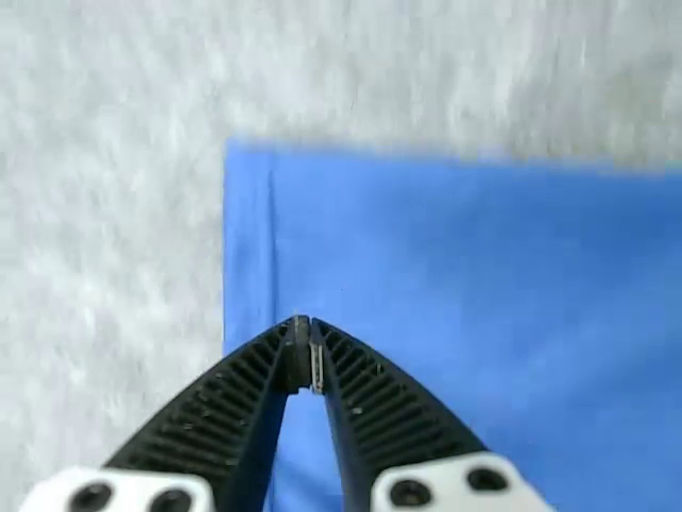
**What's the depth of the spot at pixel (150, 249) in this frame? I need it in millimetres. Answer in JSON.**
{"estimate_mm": 181}

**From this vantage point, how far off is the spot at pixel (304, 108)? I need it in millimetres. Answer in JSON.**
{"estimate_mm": 168}

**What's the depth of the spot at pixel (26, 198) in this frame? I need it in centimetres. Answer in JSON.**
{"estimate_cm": 18.3}

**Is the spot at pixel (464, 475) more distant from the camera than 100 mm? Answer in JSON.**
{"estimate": false}

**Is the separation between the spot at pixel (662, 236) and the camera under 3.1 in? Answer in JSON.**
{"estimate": false}

